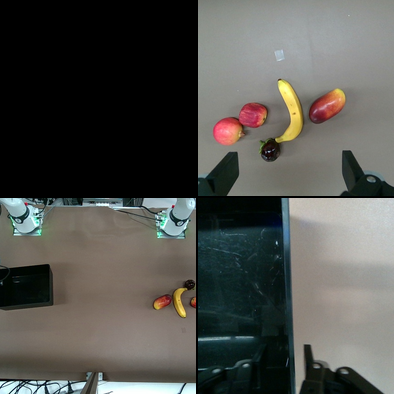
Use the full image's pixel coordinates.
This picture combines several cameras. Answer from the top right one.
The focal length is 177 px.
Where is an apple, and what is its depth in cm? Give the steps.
Location: (253, 115)
Endpoints: (240, 110), (265, 119)
Apparent size = √((265 − 240)² + (119 − 110)²) = 27 px
True size ≈ 7.1 cm
Distance from the camera = focal length × true size / apparent size = 177 × 7.1 / 27 = 46.5 cm
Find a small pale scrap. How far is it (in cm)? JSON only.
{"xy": [279, 55], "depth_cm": 52.2}
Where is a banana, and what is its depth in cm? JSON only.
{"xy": [292, 111], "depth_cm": 50.5}
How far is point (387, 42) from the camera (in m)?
0.515
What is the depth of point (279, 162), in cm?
56.7
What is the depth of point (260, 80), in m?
0.532
